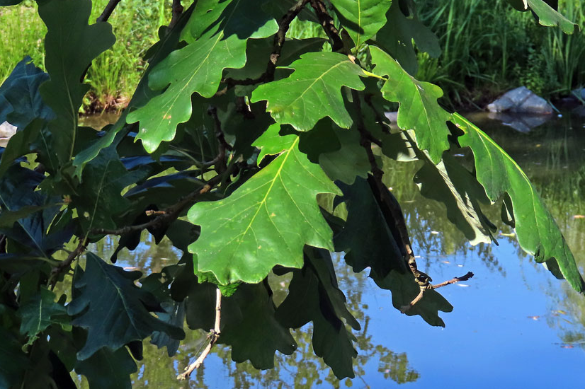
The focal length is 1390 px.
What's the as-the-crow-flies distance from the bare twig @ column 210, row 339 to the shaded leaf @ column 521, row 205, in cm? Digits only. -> 23.5
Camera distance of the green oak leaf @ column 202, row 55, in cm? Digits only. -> 93.3
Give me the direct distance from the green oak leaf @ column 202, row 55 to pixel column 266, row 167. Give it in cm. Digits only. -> 8.9
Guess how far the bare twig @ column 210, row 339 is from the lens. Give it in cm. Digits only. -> 96.8
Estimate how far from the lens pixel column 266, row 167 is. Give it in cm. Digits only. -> 90.9
